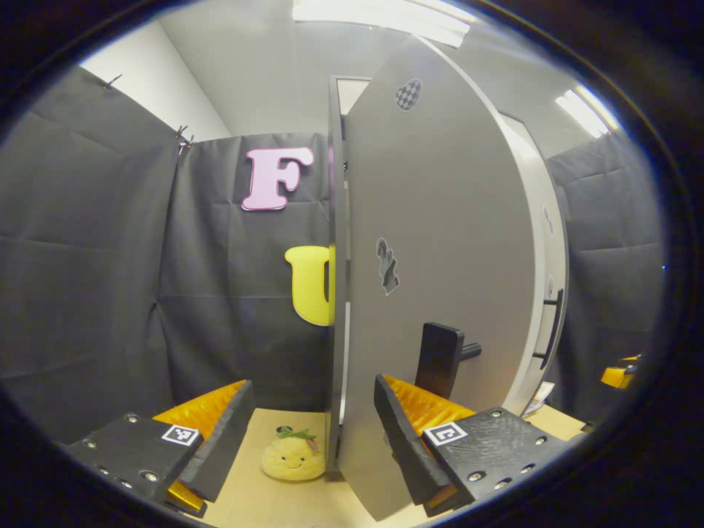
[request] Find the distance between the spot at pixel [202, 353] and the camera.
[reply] 70.0 centimetres.
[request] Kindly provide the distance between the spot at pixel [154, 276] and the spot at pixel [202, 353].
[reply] 39.2 centimetres.
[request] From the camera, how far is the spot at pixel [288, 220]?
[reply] 83.4 centimetres.
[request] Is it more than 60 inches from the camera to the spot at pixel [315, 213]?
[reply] Nope.
